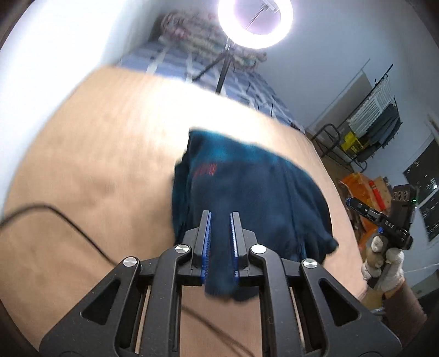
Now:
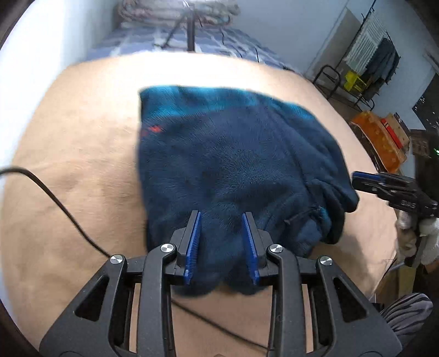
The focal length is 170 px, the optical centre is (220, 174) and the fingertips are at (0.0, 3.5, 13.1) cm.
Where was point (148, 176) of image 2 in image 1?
[184, 205]
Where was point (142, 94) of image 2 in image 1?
[196, 135]
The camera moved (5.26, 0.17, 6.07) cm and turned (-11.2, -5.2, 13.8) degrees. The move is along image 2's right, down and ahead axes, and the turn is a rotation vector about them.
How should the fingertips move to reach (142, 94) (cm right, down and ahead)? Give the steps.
In image 1: (196, 135)
Lens distortion: too large to triangulate
Estimated depth: about 16.5 cm
Right of the camera: about -8.9 cm
Down from the camera: about -9.1 cm
From the fingertips = (right, down, depth) - fingertips = (-8.9, -9.1, 16.5) - (0.0, 3.5, 13.1) = (-8.9, -12.6, 3.4) cm
If I closed now, would that point be between the fingertips? no
